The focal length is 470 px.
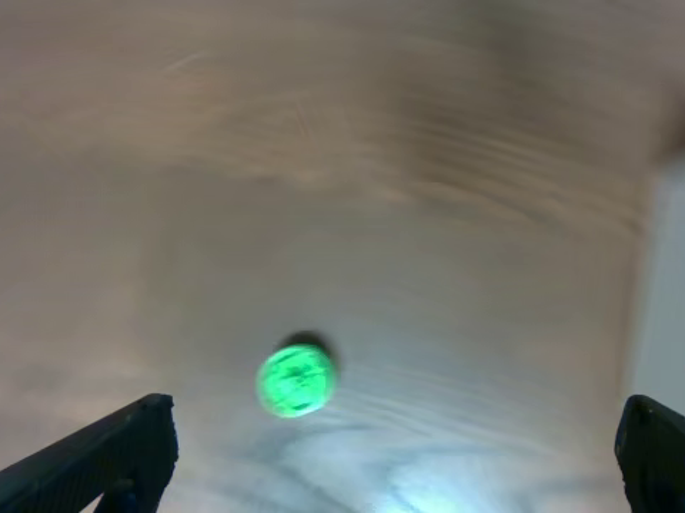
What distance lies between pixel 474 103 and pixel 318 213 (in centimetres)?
15.7

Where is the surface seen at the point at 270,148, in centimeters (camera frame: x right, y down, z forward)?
(-5.9, -9.0, 39.7)

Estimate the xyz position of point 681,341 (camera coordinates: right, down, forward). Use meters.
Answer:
(0.206, 0.052, 0.260)

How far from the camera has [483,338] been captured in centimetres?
35.7

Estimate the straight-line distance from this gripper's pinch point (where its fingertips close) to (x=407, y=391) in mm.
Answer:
282

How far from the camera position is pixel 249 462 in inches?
14.90

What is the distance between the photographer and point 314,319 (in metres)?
0.380

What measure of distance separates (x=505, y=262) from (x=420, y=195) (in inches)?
3.45

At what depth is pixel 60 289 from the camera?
0.415m

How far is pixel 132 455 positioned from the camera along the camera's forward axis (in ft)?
0.280

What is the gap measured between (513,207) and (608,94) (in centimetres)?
12.3

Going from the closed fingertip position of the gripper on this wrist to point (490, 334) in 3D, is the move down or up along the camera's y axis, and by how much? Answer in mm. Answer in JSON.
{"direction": "down", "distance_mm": 28}

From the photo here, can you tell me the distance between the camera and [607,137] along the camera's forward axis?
1.162 feet

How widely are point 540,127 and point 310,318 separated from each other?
0.244 metres

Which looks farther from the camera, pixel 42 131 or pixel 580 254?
pixel 42 131

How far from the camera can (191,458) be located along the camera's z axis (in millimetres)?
386

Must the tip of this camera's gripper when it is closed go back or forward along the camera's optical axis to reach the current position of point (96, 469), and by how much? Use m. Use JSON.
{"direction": "back", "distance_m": 0.018}

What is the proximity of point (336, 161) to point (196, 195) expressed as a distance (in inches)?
4.78

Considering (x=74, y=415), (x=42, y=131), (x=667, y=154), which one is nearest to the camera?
(x=667, y=154)

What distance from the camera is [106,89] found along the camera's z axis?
0.426 metres

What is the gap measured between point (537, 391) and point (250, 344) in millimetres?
232

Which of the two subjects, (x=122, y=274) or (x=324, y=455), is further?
(x=122, y=274)

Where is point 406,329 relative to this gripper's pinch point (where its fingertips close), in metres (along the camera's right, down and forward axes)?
(0.042, 0.025, 0.273)

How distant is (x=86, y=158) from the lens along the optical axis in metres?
0.423

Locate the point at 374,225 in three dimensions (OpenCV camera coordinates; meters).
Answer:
(0.027, -0.025, 0.378)

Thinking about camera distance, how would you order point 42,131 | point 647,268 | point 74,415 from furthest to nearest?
point 42,131, point 74,415, point 647,268

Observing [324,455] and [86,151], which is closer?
[324,455]
